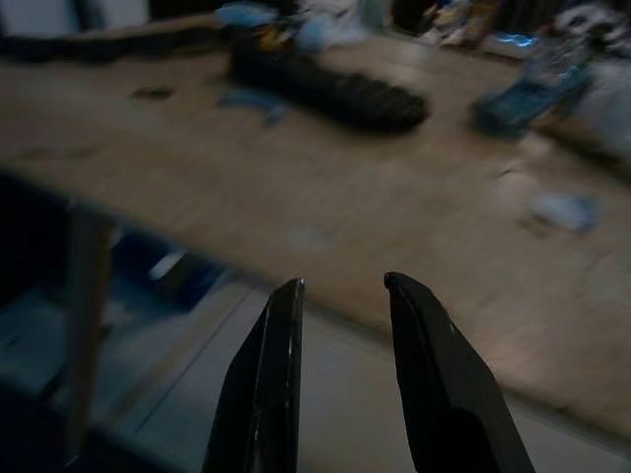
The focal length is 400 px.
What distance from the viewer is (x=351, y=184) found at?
284 millimetres

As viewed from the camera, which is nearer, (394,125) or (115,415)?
(394,125)

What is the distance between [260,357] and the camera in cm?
7.5

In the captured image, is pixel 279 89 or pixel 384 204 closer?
pixel 384 204

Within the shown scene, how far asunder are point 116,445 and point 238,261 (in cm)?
80.7

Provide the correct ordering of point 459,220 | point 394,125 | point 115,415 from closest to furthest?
1. point 459,220
2. point 394,125
3. point 115,415

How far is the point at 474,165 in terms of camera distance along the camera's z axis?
0.34 meters

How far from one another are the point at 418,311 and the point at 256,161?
227 millimetres

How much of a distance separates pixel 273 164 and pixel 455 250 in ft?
0.46

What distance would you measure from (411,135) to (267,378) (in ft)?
1.09

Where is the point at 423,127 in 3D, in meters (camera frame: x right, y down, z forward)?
(0.101, -0.100, 0.385)

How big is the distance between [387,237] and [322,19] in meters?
0.48

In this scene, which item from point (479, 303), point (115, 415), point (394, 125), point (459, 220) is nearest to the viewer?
point (479, 303)

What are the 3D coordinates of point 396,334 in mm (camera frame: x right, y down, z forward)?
(19, 25, 96)

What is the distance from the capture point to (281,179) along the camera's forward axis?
276 mm

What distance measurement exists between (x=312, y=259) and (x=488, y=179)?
0.19 metres

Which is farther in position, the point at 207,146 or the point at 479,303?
the point at 207,146

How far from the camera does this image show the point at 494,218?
0.28 metres

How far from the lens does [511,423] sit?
0.214 feet

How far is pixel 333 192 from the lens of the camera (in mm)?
272

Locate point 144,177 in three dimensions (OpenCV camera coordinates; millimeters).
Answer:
(-111, -34, 254)

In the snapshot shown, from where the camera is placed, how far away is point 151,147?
28.6 centimetres

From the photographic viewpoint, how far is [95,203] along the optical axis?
0.23 m
